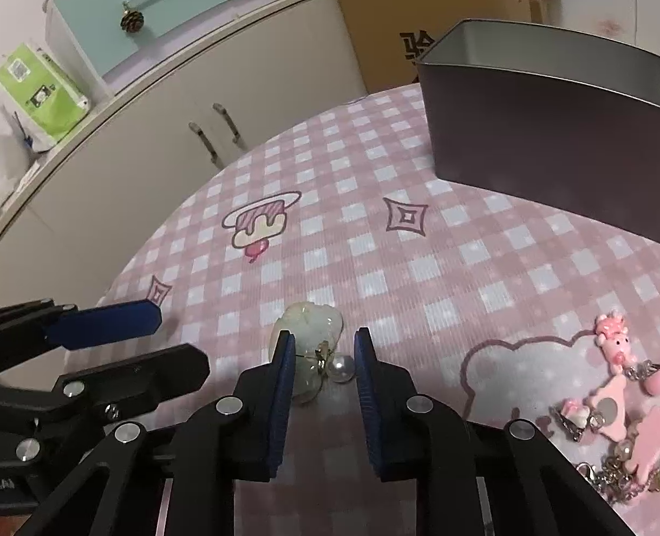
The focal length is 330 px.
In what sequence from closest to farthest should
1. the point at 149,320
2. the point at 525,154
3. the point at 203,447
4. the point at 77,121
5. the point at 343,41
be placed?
the point at 203,447 → the point at 525,154 → the point at 149,320 → the point at 77,121 → the point at 343,41

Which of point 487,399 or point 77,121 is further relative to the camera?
point 77,121

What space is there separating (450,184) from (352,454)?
0.141m

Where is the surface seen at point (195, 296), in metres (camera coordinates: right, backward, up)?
(-0.077, -0.180, -0.017)

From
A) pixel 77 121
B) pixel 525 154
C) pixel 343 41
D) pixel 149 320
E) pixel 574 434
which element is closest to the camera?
pixel 574 434

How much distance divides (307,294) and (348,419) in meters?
0.063

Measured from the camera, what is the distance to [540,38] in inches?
5.49

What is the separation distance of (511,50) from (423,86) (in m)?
0.097

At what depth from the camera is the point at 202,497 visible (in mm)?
49

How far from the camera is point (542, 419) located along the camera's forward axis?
0.091 meters

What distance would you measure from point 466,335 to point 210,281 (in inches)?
5.44

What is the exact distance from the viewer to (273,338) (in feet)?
0.470

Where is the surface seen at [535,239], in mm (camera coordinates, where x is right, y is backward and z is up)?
(95, -134, 13)

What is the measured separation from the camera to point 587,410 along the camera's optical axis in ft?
0.278

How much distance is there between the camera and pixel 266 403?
0.082 metres

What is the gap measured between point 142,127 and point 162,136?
5.0 centimetres

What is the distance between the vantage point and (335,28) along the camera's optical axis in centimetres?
75.3

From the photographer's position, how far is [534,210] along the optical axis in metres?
0.143

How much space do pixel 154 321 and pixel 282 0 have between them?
0.835 meters

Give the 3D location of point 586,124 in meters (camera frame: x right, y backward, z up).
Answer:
(0.105, -0.096, 0.057)

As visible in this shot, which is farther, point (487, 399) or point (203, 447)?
point (487, 399)

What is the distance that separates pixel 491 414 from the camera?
0.100 meters

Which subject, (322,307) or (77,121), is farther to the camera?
(77,121)
